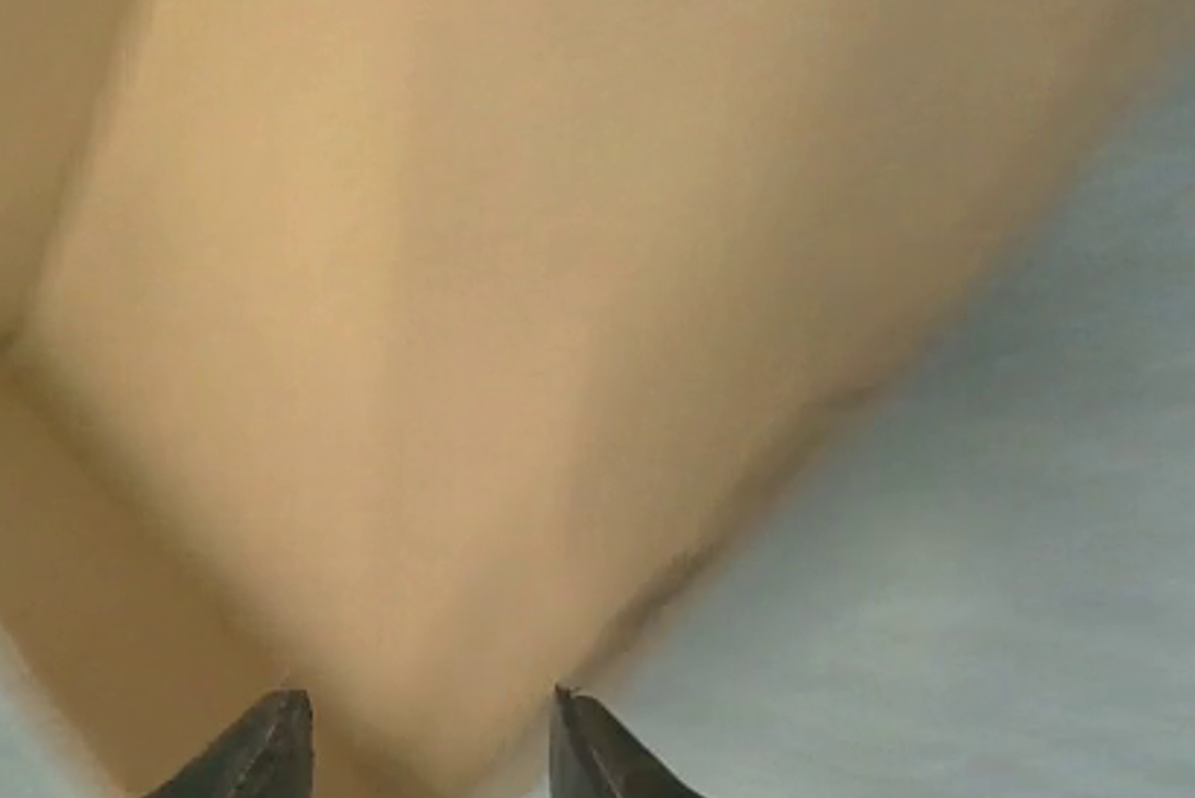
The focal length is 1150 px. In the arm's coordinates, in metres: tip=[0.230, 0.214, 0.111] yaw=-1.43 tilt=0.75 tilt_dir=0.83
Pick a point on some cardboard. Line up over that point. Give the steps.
Cardboard: at (410, 229)
Spot straight below the gripper: (675, 529)
Gap right in the picture ≈ -0.059 m
Gap up in the picture ≈ 0.056 m
Picture right, in the arm's axes = (cos(yaw), sin(yaw)) = (cos(-1.43), sin(-1.43)) = (0.140, -0.990)
Picture up, in the arm's axes = (-sin(yaw), cos(yaw)) = (0.990, 0.140)
Move = gap right × picture right + gap up × picture up = -0.059 × (0.140, -0.990) + 0.056 × (0.990, 0.140) = (0.047, 0.066) m
Goal = tip + move = (0.230, 0.214) + (0.047, 0.066) = (0.277, 0.280) m
Length of the move = √(0.047² + 0.066²) = 0.081 m
Lined up before the move (within 0.02 m)? 0.081 ≥ 0.02, so no
